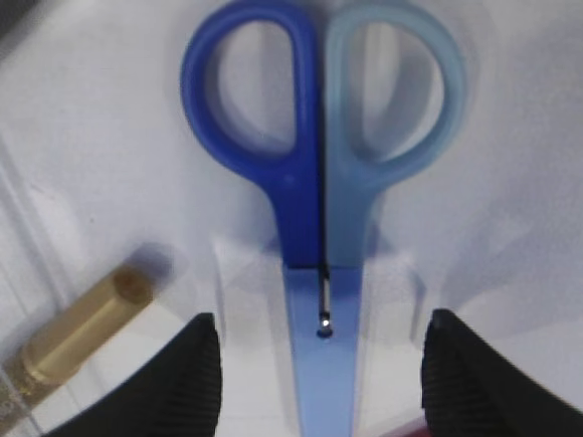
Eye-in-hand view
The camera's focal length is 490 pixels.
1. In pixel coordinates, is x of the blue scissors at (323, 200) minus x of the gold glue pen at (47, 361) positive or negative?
positive
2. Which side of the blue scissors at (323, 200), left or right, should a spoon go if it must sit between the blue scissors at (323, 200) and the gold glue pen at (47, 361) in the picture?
left
